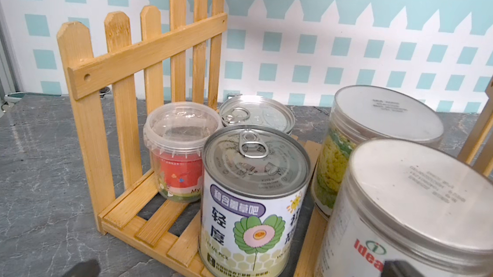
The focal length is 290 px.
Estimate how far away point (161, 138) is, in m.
0.234
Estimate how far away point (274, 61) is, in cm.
49.6
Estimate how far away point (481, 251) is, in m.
0.130
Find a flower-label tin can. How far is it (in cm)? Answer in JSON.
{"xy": [250, 206], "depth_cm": 17.5}
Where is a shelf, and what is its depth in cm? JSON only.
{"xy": [130, 61], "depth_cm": 22.6}
